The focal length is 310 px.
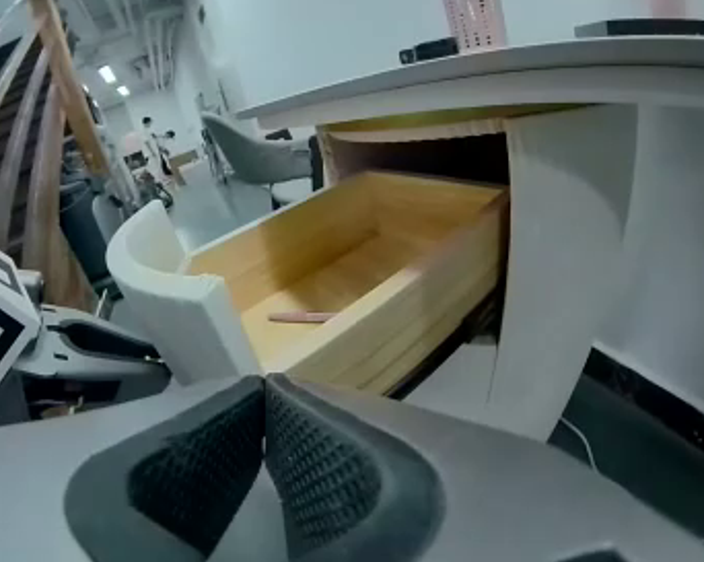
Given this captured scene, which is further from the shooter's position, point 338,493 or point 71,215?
point 71,215

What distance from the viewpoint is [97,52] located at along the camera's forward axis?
2595 millimetres

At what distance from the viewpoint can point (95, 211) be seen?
1377 mm

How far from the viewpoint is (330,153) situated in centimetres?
41.9

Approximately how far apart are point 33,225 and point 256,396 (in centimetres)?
151.5

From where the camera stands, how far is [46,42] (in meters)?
1.107

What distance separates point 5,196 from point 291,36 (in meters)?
1.466

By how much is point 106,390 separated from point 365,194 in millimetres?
386

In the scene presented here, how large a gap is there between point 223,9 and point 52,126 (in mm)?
1613

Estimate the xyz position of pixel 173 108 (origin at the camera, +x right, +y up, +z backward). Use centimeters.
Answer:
(-252.3, 251.1, -357.1)

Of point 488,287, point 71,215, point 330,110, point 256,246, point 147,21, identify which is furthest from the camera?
point 147,21

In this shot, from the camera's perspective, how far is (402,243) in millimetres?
448

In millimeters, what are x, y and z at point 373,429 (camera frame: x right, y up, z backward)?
(6, -36, -77)

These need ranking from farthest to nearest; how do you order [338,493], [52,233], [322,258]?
[52,233], [322,258], [338,493]

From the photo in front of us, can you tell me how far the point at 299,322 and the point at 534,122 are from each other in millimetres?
296

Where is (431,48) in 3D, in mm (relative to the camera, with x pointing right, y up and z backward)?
(98, 238, -283)

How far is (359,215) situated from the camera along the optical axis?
0.450 m

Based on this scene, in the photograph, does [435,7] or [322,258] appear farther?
[435,7]

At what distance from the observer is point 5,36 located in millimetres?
1592

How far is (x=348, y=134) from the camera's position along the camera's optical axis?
1.096 ft

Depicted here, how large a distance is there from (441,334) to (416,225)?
168 mm

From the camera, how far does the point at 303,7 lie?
1045mm

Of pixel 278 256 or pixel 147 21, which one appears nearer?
pixel 278 256
